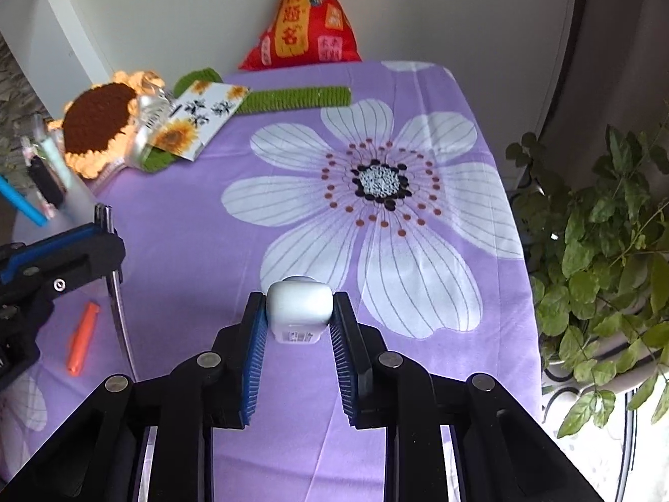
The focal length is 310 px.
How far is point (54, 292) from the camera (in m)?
0.090
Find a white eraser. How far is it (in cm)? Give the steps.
Pixel: (299, 303)
Edges: (267, 309), (332, 309)
Apparent size = 332 − 267 = 65 px
Physical size ≈ 2.3 cm
Distance = focal length × physical size / apparent size = 310 × 2.3 / 65 = 11.0 cm
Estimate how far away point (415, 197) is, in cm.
23.2
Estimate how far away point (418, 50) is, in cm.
51.6
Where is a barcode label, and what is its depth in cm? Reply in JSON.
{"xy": [293, 337], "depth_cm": 11.4}
